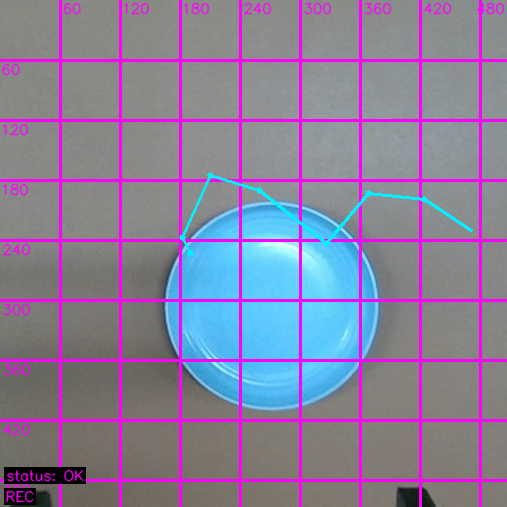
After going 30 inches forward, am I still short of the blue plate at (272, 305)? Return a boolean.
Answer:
False
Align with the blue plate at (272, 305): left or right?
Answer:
Right.
